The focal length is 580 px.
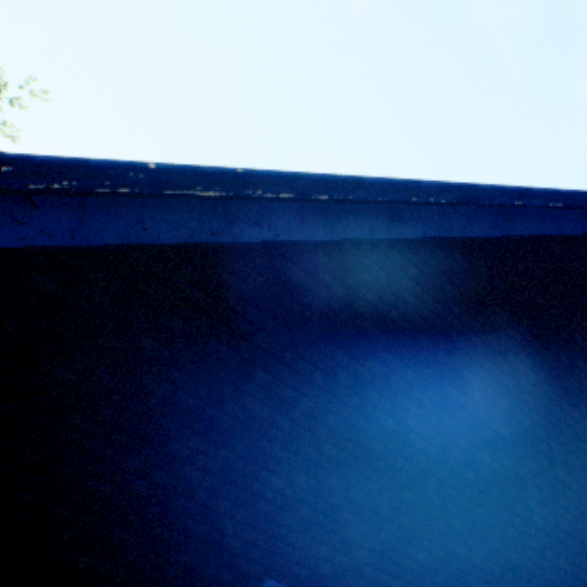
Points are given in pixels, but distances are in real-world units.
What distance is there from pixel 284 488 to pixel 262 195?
5.61 ft

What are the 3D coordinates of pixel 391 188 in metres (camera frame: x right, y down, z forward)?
(0.57, -0.60, 3.33)

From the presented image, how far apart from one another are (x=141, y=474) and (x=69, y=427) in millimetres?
418

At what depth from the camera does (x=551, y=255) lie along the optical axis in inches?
196

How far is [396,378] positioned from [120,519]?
189cm

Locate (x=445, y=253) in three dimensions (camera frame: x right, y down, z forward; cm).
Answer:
(117, -30, 431)

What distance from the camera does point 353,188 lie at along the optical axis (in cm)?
319

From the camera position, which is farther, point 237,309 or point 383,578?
point 383,578

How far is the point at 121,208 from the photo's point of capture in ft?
8.82

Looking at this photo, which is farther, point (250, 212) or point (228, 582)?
point (228, 582)

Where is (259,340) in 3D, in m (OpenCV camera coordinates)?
(-0.18, 0.28, 3.49)

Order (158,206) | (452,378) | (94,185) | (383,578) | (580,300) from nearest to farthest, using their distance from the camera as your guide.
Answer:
(94,185), (158,206), (383,578), (452,378), (580,300)

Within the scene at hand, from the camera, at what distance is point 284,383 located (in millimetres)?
3528

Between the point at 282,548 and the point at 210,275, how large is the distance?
1637mm

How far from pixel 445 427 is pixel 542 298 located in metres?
1.62

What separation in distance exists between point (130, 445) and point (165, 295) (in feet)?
2.58

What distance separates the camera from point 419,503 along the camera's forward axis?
3.91 metres

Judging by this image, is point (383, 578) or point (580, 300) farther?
point (580, 300)

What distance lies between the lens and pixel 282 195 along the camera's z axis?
2.98 meters

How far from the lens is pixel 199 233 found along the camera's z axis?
9.31 ft

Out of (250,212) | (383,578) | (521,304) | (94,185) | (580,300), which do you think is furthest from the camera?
(580,300)

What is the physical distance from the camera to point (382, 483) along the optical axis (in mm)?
3775

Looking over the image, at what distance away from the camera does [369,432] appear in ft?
12.4
